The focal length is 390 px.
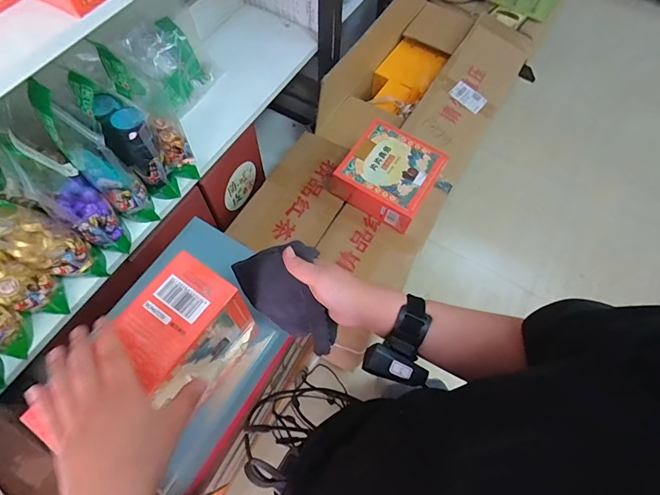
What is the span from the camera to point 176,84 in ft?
2.52

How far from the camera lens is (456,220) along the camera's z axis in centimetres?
183.6

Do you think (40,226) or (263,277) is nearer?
(263,277)

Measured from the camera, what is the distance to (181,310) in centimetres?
39.2

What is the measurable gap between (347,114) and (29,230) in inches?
34.09

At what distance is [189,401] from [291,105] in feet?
3.45

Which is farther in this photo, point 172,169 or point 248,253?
point 172,169

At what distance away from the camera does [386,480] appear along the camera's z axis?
467mm

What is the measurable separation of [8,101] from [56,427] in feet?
1.75

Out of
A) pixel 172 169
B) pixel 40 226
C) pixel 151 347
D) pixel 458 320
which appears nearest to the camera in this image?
pixel 151 347

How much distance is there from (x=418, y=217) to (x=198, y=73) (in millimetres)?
600

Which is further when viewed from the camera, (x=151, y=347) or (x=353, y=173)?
(x=353, y=173)

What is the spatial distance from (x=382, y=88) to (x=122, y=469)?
50.15 inches

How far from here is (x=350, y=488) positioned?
480 millimetres

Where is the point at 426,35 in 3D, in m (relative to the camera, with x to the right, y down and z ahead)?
(0.363, -0.794, 1.447)

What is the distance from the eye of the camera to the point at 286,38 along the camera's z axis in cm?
95.4

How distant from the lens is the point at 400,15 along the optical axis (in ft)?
4.07

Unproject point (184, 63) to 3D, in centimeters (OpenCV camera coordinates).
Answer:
(-29.3, -36.9, 77.6)

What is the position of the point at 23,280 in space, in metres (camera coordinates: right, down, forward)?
(-0.434, 0.047, 0.547)

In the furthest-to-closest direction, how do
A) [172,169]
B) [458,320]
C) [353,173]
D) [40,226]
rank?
[353,173], [172,169], [40,226], [458,320]

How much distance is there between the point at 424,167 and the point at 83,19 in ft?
2.27

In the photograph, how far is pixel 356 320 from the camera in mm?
445

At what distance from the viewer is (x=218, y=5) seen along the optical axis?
931 millimetres
